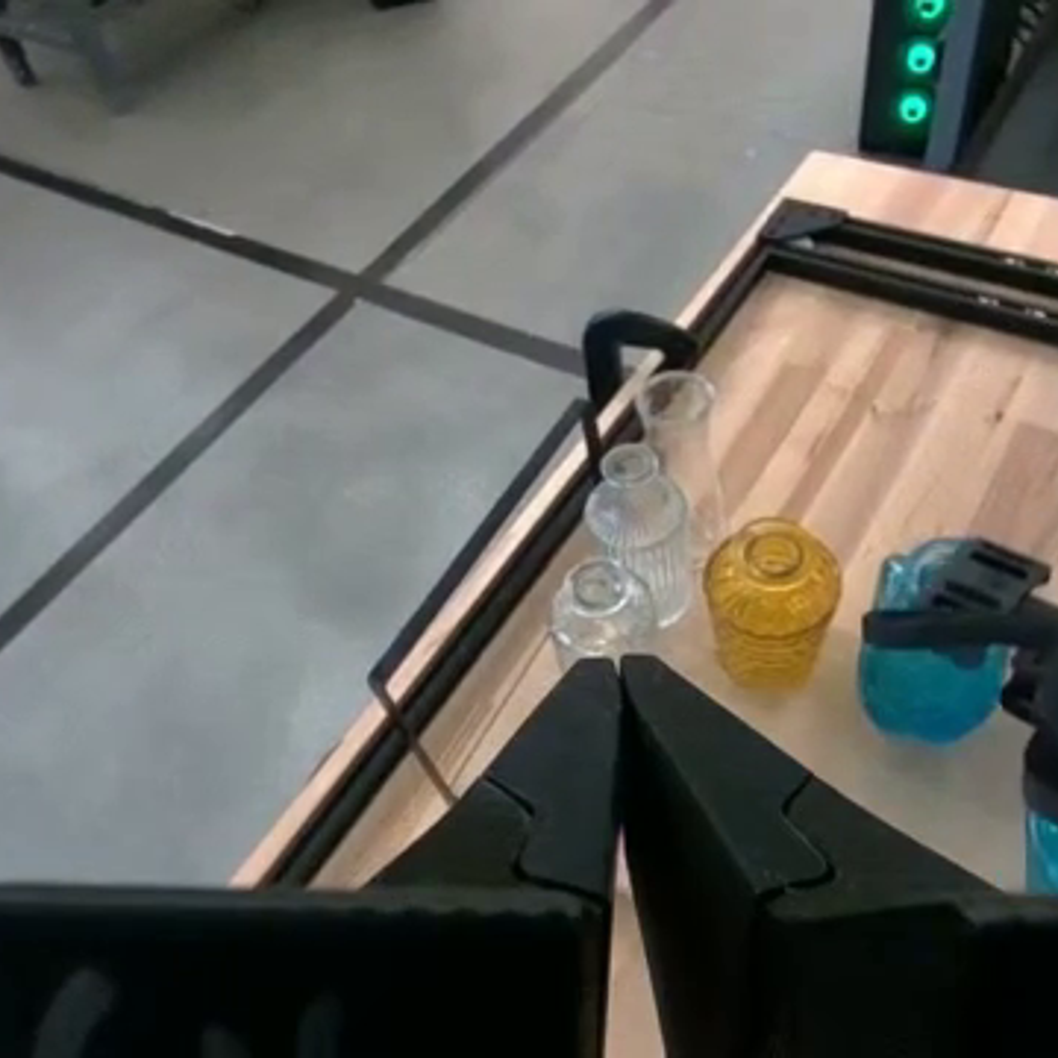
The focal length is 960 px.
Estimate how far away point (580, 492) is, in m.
0.708
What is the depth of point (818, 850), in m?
0.062
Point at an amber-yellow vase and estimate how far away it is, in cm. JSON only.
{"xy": [771, 577], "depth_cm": 49.0}
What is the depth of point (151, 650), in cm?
176.9
